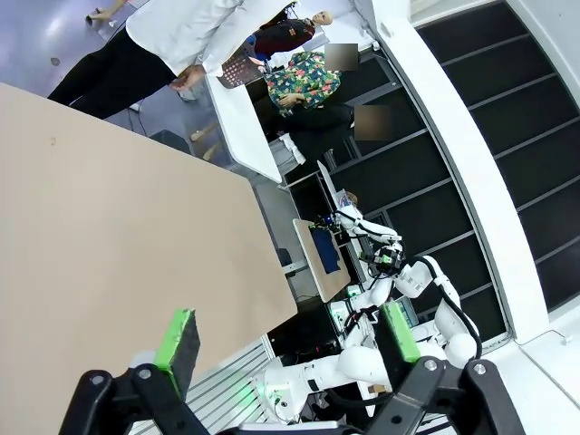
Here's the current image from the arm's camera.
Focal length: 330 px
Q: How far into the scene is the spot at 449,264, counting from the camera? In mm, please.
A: about 4364 mm
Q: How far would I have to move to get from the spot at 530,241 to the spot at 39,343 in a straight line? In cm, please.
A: about 494.7 cm
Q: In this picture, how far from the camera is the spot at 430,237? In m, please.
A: about 4.493 m
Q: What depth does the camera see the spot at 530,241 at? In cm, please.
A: about 366.1 cm
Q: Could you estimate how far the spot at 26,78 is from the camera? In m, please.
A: about 1.287 m
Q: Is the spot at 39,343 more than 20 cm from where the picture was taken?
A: yep
